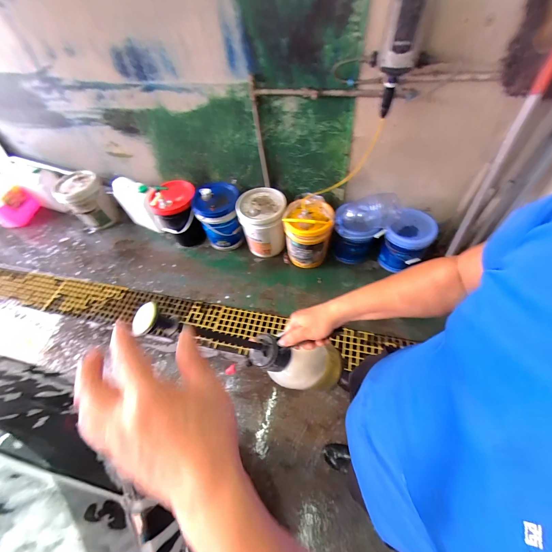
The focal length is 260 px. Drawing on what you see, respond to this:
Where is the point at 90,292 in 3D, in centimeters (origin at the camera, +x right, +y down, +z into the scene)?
(-128.9, 11.7, 183.4)

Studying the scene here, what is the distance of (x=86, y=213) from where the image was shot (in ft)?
6.45

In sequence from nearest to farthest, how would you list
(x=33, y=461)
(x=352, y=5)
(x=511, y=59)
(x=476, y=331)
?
(x=476, y=331)
(x=33, y=461)
(x=511, y=59)
(x=352, y=5)

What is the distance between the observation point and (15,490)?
0.38 m

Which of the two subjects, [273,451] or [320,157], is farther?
[320,157]

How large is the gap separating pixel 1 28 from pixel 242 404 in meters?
2.24

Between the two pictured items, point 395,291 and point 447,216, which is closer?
point 395,291

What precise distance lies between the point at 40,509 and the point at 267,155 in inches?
67.09

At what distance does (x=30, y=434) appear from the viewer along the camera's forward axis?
43.5 cm

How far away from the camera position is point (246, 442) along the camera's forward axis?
126.9 centimetres

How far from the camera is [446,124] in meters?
1.32

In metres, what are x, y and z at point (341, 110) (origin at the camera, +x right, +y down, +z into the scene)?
(0.343, -0.872, 1.388)

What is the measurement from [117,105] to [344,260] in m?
1.63

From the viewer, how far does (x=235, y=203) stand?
172.3 cm

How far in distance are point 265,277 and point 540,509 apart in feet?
5.66

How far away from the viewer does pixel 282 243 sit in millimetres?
1866

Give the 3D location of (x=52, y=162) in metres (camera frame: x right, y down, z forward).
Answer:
(-1.736, -0.882, 2.049)

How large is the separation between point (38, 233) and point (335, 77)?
2447 millimetres

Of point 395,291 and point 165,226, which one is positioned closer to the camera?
point 395,291

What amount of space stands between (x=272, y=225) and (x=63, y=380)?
51.81 inches

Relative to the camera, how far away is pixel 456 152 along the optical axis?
4.718 ft

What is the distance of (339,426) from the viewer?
1.28 meters

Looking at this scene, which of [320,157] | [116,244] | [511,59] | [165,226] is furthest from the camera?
[116,244]
